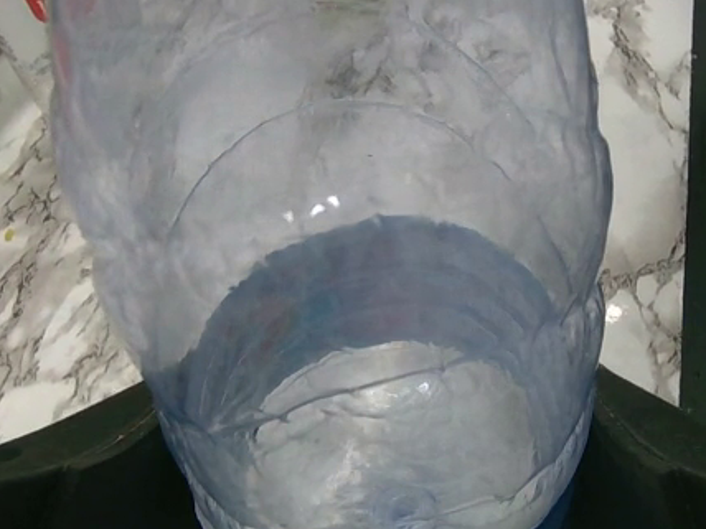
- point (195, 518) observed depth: 105 mm.
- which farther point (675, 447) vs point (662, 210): Point (662, 210).
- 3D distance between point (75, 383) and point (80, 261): 64 mm.
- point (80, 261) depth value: 323 mm.
